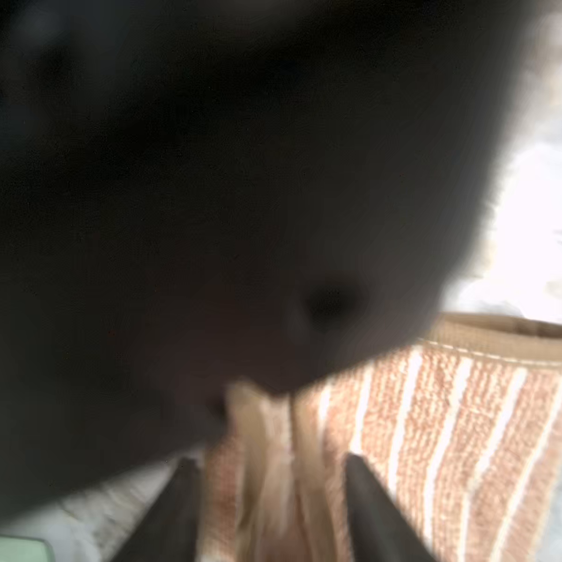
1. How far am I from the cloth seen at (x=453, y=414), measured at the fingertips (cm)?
5.5 centimetres
